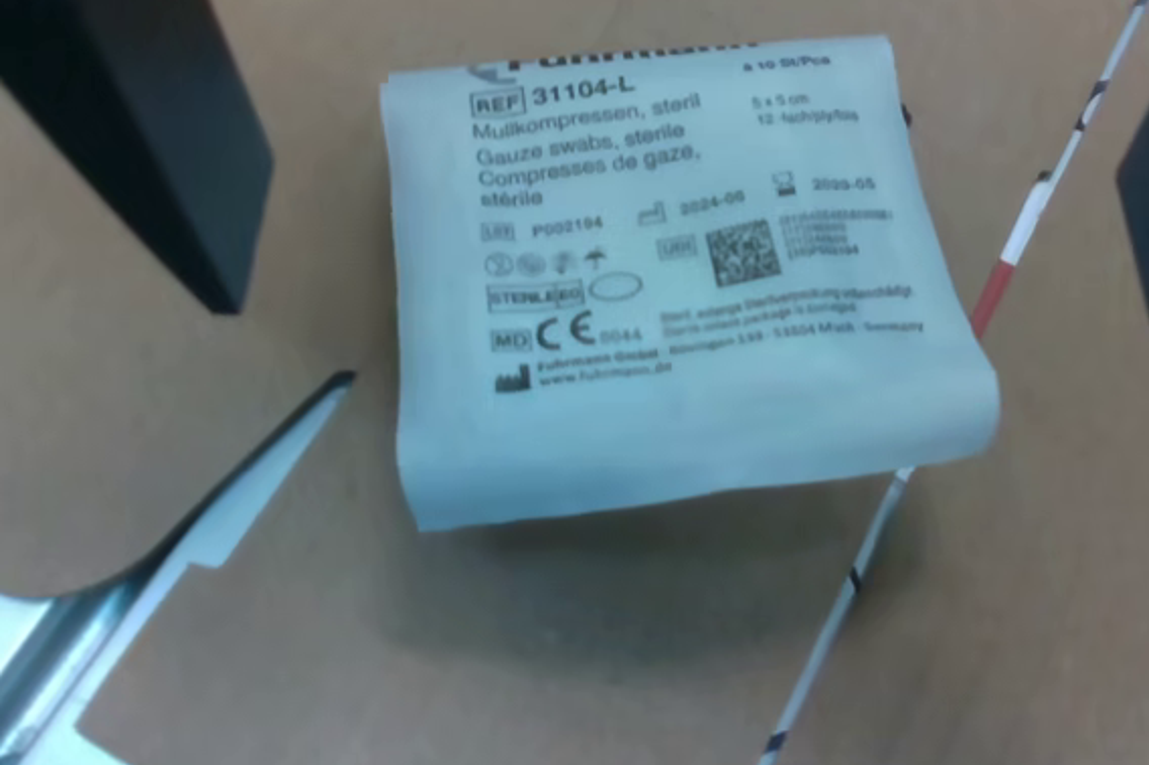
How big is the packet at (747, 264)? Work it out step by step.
Physical size ≈ 6.9 cm
Edges: (399, 303), (938, 244)
Size in the image = √((938 - 399)² + (303 - 244)²) = 542 px
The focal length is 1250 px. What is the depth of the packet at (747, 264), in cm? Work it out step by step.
Distance from the camera = focal length × physical size / size in the image = 1250 × 6.9 / 542 = 15.9 cm
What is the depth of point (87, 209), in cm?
19.1
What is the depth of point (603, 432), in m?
0.145
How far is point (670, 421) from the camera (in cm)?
14.6
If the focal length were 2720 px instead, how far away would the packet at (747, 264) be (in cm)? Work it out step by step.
Distance from the camera = focal length × physical size / size in the image = 2720 × 6.9 / 542 = 34.6 cm
